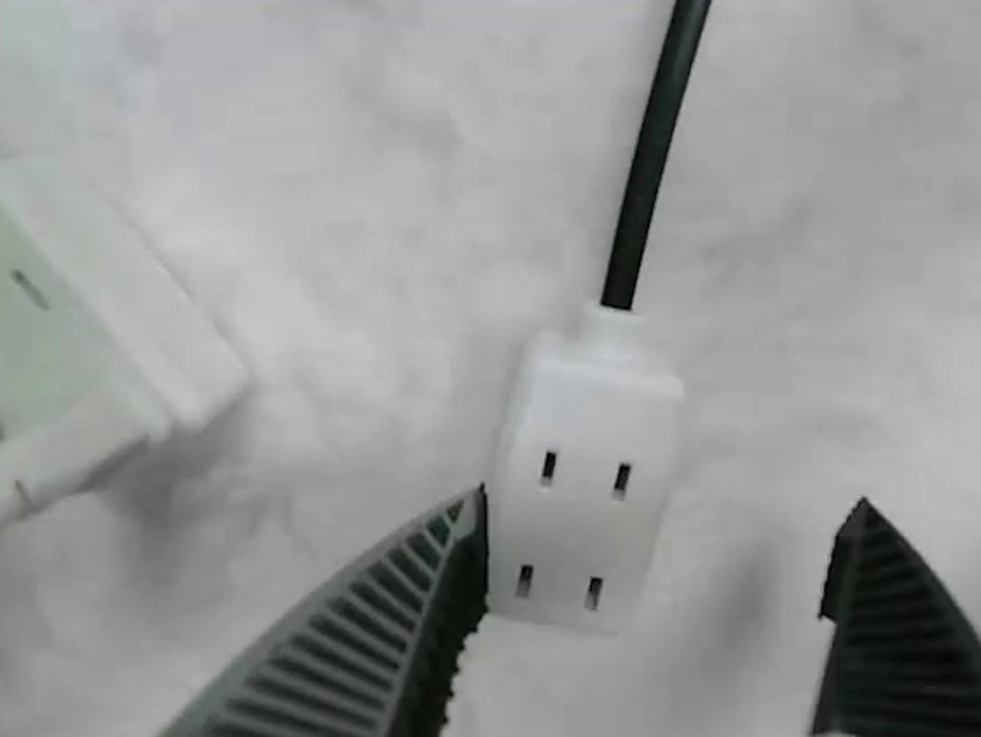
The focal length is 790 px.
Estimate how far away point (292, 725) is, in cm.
8.2
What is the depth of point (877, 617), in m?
0.103
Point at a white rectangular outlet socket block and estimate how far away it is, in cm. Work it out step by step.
Location: (590, 446)
Edge pixels: (549, 622), (622, 311)
Size in the image = sqrt((622 - 549)**2 + (622 - 311)**2) = 319 px
Real size ~ 5.2 cm
Distance = focal length * real size / size in the image = 790 * 5.2 / 319 = 12.9 cm
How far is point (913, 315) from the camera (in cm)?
13.1
